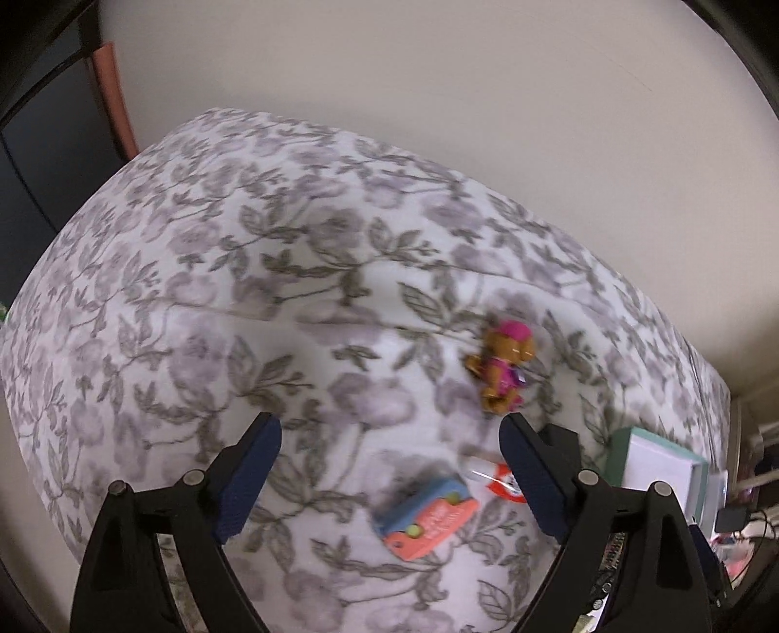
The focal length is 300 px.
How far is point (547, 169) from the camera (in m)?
0.30
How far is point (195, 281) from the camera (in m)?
0.26
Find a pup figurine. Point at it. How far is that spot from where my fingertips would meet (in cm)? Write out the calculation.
Where the fingertips would meet: pixel (387, 412), depth ~ 13.1 cm
Pup figurine: pixel (510, 345), depth ~ 23.1 cm
Ahead = object depth - fingertip depth = 23.1 - 13.1 = 10.0 cm
Right of the fingertips ~ 9.9 cm
Down from the fingertips ~ -2.6 cm
Distance = sqrt(ahead**2 + right**2 + down**2) = sqrt(10.0**2 + 9.9**2 + (-2.6)**2) = 14.3 cm
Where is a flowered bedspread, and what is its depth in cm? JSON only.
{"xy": [317, 275], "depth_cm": 27.1}
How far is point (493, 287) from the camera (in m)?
0.28
